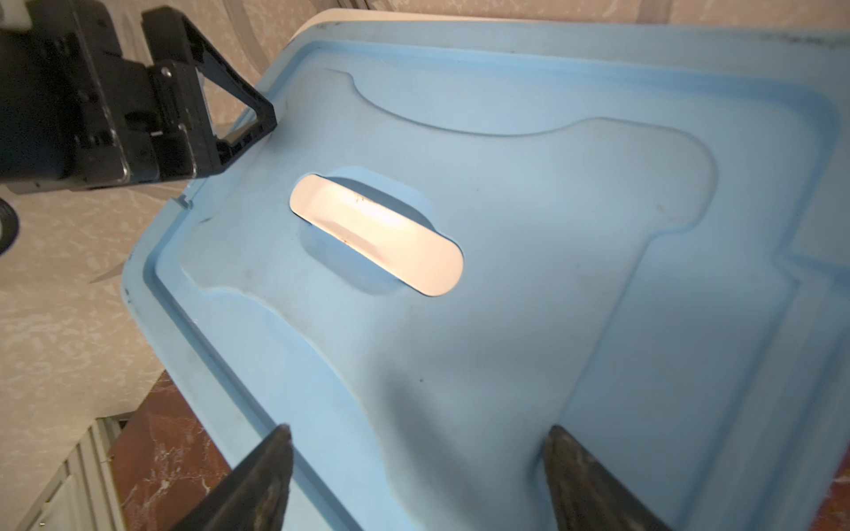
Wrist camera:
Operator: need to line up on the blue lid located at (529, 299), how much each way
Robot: Right: 0.047 metres, up: 0.024 metres
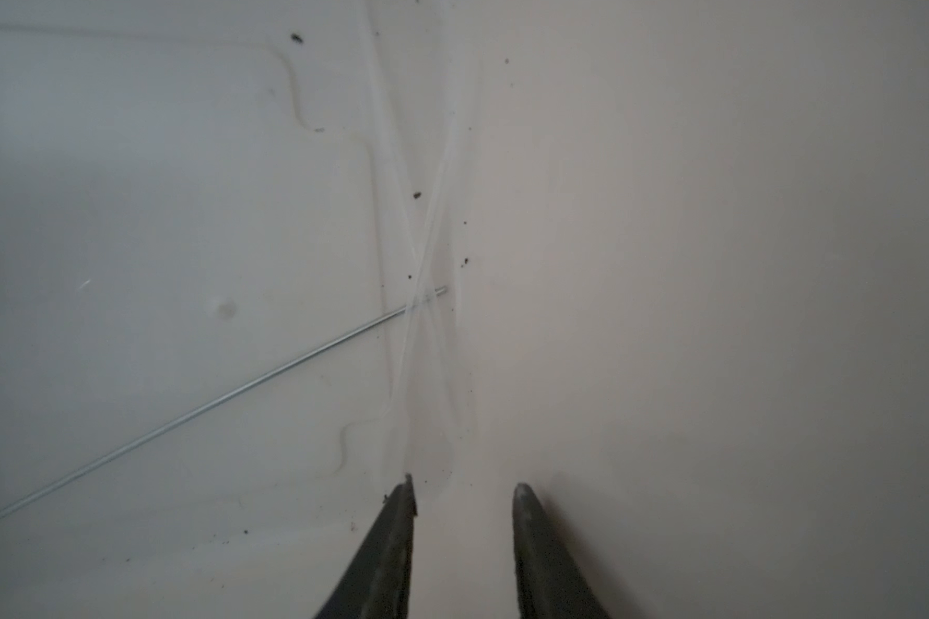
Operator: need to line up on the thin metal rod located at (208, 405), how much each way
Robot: Left: 0.085 metres, up: 0.006 metres
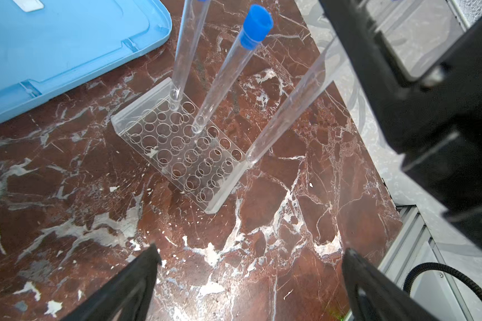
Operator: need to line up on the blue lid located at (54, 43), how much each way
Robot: Left: 0.202 metres, up: 0.095 metres
